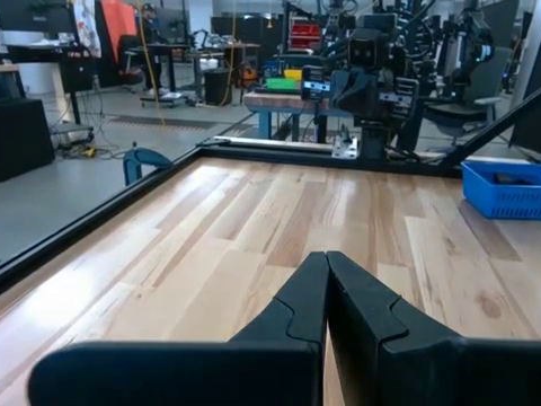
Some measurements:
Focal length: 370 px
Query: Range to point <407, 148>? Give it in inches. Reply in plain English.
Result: Point <407, 148> appears at a camera distance of 30.5 in.
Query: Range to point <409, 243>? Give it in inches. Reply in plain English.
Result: Point <409, 243> appears at a camera distance of 18.1 in.
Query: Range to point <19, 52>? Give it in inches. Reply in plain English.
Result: Point <19, 52> appears at a camera distance of 144.3 in.
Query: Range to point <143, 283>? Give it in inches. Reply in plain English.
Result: Point <143, 283> appears at a camera distance of 15.1 in.
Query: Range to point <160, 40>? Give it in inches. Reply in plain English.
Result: Point <160, 40> appears at a camera distance of 185.1 in.
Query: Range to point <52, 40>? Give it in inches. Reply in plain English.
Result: Point <52, 40> appears at a camera distance of 151.9 in.
